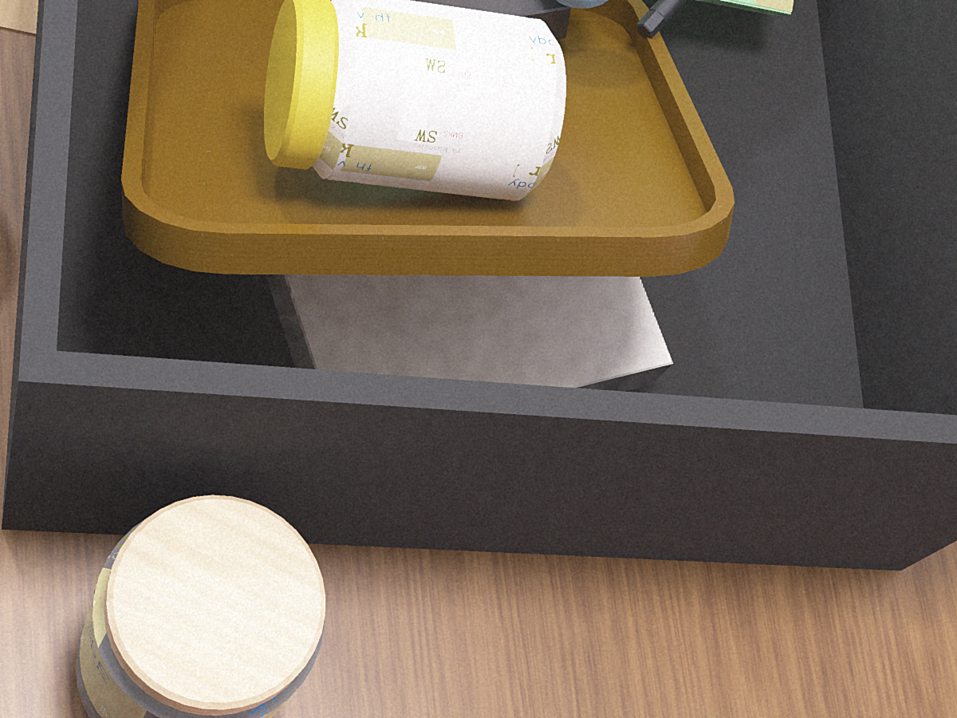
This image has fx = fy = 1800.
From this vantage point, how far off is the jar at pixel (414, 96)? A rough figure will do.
Approx. 25 in
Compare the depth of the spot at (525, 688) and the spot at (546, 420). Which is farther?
The spot at (525, 688)
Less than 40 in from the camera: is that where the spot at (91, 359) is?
Yes
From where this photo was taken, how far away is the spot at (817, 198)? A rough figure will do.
Approx. 35 in
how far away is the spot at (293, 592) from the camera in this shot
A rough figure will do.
Approx. 25 in
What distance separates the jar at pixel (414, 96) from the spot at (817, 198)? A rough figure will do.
Approx. 12 in
